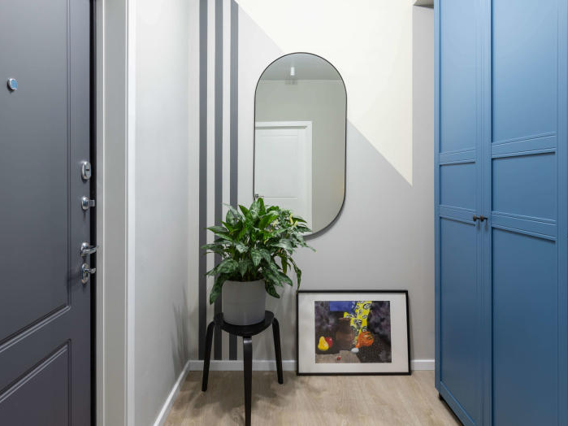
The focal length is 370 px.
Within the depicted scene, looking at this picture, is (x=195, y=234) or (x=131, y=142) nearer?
(x=131, y=142)

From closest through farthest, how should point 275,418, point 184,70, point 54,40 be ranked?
point 54,40, point 275,418, point 184,70

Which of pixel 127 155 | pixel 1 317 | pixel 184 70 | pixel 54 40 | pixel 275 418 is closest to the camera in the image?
pixel 1 317

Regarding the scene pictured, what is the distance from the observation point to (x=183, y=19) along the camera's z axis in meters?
2.22

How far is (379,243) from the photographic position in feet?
8.00

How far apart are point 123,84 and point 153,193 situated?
52cm

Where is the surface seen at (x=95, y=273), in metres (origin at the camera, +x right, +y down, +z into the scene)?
(-0.70, 0.22, 1.36)

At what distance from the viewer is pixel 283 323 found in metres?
2.42

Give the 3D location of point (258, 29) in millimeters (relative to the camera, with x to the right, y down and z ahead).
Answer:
(-162, -1162, 2359)

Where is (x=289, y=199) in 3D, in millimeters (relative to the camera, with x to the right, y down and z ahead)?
(34, -87, 2407)

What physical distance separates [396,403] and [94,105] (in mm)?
2059

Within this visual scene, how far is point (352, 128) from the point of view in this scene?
2406 millimetres

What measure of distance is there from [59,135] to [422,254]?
213 centimetres

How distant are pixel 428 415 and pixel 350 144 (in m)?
1.60

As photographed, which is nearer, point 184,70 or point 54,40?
point 54,40

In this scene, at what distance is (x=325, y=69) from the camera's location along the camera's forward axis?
238 centimetres

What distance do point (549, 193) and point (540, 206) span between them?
0.20 ft

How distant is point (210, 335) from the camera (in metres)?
2.11

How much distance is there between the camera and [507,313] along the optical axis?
1450 millimetres

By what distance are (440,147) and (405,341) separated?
4.07 feet

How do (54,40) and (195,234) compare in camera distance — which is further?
(195,234)

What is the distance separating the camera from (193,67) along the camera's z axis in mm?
2360

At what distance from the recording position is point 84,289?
1286mm
